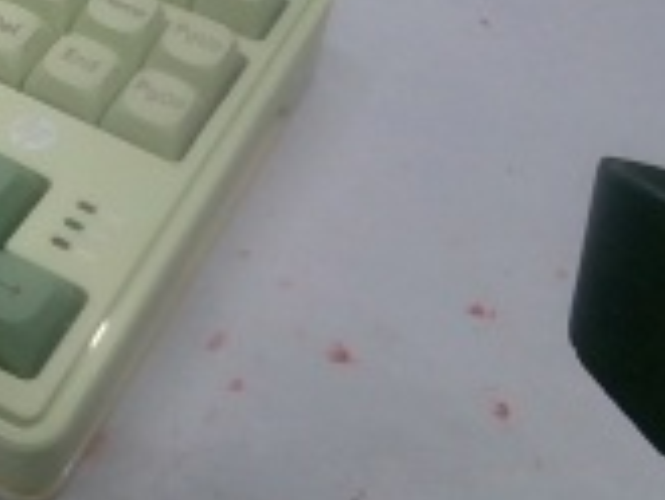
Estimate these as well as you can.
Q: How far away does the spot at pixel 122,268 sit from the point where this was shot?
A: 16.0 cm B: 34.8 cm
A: A
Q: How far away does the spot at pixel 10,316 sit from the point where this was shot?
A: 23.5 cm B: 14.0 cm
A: B
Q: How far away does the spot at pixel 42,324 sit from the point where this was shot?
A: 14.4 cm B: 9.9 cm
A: A
